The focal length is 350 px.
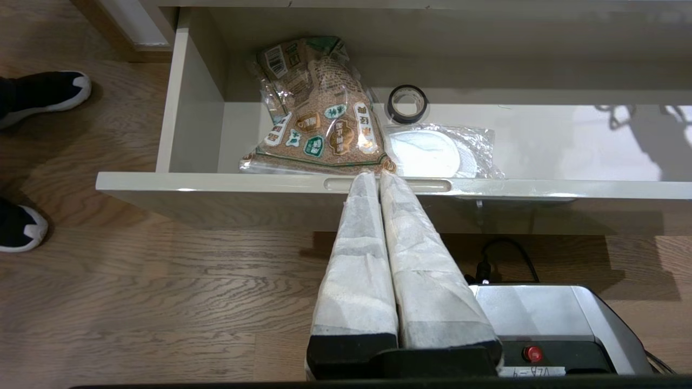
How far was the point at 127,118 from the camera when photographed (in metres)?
1.021

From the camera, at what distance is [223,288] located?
2.951 ft

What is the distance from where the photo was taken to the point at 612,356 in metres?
0.638

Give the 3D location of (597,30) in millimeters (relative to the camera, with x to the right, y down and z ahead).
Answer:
(377, -256, 524)

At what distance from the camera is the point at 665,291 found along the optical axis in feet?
2.980

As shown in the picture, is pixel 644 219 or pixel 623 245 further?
pixel 623 245

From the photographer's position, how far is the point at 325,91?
20.18 inches

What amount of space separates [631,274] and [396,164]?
2.694 ft

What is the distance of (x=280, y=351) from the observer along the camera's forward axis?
863mm

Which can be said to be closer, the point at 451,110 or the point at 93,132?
the point at 451,110

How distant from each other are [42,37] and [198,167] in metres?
1.070

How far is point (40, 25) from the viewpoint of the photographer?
3.632ft

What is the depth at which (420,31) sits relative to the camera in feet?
1.785

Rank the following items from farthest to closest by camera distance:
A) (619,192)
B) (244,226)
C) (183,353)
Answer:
(183,353) → (244,226) → (619,192)

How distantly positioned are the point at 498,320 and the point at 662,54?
1.762ft

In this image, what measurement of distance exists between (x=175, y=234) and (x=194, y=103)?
57.0cm

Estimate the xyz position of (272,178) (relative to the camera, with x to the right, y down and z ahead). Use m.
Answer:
(-0.073, -0.021, 0.345)

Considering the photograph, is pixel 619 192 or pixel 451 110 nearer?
pixel 619 192

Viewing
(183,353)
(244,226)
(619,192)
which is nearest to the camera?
(619,192)

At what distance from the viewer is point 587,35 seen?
0.542 metres

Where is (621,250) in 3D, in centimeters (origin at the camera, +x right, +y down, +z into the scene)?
(73.8, 13.6, 93.4)

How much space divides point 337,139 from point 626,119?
50.9cm

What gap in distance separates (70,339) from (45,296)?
0.133 metres
